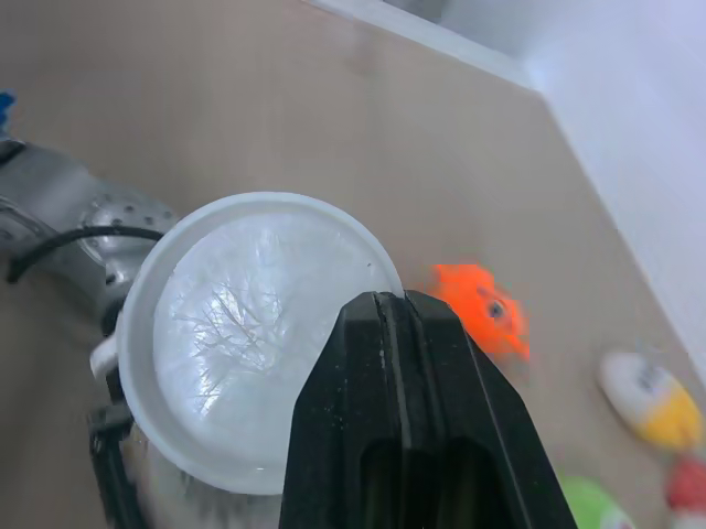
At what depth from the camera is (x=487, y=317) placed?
13.78 inches

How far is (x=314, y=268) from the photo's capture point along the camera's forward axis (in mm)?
110

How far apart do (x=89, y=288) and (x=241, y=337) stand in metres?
0.19

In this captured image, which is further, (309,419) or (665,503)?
(665,503)

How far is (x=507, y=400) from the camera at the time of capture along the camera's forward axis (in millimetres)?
65

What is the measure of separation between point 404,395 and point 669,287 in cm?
64.3

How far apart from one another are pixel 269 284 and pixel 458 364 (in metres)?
0.06

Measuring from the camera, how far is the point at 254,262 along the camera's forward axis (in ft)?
0.36

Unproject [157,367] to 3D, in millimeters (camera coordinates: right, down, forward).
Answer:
(-46, 24, 101)

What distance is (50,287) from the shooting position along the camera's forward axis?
27.6 centimetres

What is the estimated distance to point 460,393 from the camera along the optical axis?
0.06 metres

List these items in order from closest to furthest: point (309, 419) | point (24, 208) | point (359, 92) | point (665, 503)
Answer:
1. point (309, 419)
2. point (24, 208)
3. point (665, 503)
4. point (359, 92)

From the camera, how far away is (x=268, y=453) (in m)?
0.10

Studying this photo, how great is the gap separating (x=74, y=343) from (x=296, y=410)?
0.852 feet

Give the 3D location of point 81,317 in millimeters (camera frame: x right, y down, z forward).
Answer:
(-174, 34, 273)

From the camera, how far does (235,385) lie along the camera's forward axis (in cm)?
10.2

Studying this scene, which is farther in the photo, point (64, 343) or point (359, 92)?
point (359, 92)
